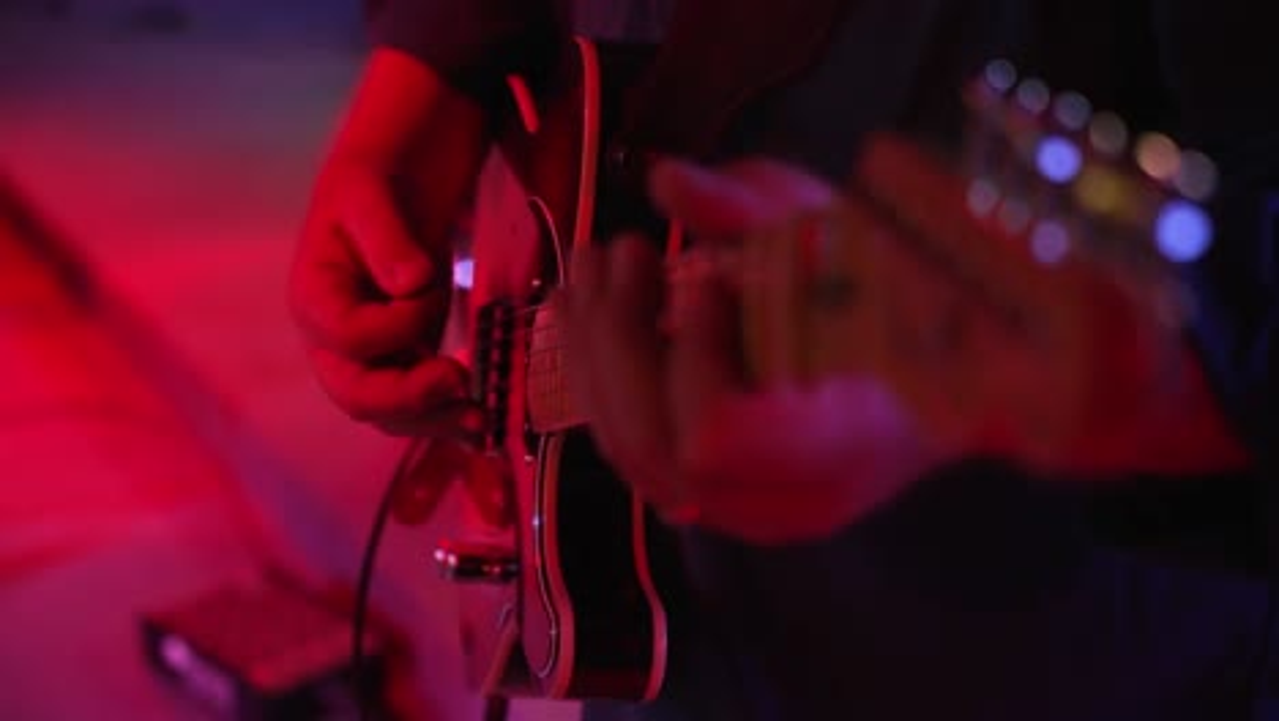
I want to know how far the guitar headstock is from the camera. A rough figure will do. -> 663 mm.
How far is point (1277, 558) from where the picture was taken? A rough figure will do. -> 887 mm.
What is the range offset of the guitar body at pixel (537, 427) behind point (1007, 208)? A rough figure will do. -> 464 mm.
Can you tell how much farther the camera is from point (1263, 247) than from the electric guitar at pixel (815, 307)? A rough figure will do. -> 194 mm.
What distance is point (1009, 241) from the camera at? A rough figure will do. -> 663 mm.
